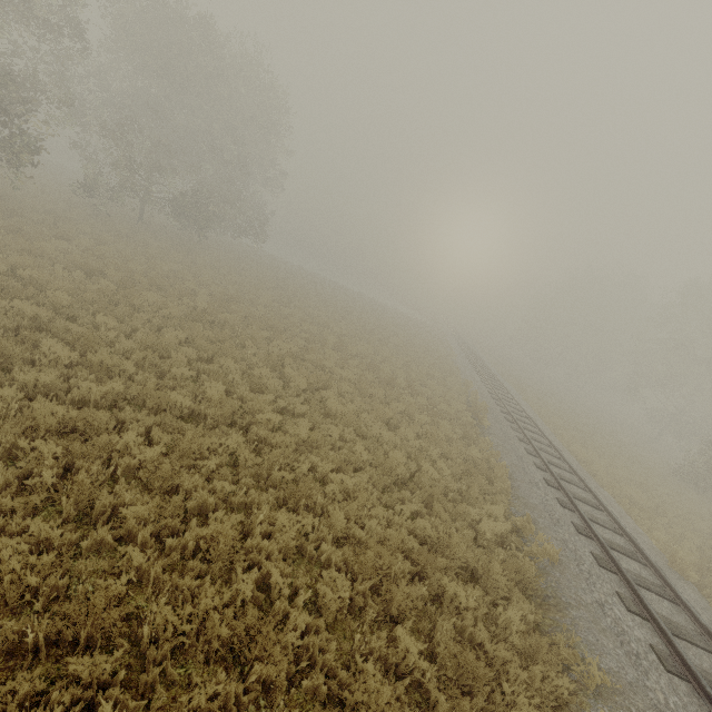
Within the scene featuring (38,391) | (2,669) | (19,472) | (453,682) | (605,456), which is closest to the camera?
(2,669)

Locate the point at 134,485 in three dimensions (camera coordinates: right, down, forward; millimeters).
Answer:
(-3614, 2110, 5797)

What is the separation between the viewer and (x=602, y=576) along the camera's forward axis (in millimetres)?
8336

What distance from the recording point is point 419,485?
30.7 feet

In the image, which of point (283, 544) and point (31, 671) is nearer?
point (31, 671)

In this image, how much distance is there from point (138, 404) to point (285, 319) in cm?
1187

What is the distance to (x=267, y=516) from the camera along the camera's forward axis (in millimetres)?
6375

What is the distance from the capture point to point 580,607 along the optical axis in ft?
23.7

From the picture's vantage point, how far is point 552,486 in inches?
481

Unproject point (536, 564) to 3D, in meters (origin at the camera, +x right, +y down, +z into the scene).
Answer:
(4.19, 4.84, 8.26)

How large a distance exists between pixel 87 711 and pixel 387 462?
268 inches

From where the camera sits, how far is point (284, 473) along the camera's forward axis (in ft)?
24.0

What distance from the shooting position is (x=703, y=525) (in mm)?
15680

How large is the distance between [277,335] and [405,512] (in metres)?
9.97

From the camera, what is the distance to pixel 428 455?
11.5m

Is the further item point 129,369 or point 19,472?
point 129,369

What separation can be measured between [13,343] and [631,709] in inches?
509

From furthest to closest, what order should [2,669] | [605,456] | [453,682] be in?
[605,456]
[453,682]
[2,669]

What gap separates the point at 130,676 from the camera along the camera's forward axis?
3.86 metres

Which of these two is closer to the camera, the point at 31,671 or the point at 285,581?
the point at 31,671
